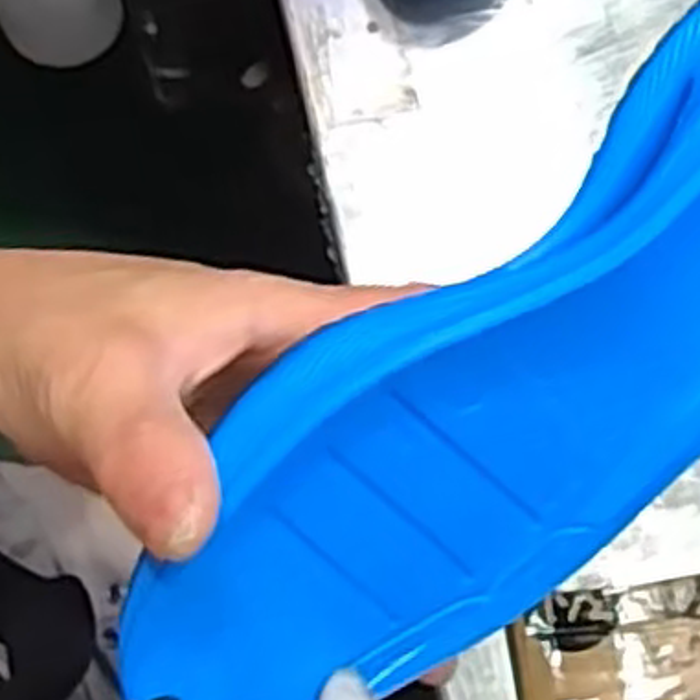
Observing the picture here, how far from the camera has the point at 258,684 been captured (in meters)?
0.303

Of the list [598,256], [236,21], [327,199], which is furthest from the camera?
[236,21]

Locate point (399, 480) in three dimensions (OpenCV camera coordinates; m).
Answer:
(0.012, 0.032, 0.293)

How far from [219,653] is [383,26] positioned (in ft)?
1.005

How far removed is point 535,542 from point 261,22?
43.0 cm

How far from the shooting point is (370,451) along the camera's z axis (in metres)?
0.284

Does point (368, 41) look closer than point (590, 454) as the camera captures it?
No

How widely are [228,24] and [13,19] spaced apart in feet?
0.365

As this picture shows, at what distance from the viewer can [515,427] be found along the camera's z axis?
300mm

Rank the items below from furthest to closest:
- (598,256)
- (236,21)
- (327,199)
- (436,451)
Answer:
1. (236,21)
2. (327,199)
3. (436,451)
4. (598,256)

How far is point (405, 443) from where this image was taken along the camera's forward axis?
11.36 inches

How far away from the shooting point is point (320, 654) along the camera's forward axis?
30.8 centimetres

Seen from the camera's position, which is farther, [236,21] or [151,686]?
[236,21]

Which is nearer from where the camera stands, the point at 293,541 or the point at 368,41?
the point at 293,541

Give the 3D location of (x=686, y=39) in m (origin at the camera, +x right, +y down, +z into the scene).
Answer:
(0.080, -0.074, 0.283)

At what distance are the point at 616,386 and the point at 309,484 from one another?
0.272 feet

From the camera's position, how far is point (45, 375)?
296 mm

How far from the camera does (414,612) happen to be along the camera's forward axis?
0.316 metres

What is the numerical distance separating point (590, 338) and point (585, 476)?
0.140 feet

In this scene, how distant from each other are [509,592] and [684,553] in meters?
0.139

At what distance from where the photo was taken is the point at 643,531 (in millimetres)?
440

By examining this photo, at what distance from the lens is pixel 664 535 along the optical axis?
43.9 cm

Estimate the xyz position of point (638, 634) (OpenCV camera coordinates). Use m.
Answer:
(0.101, 0.100, 0.417)
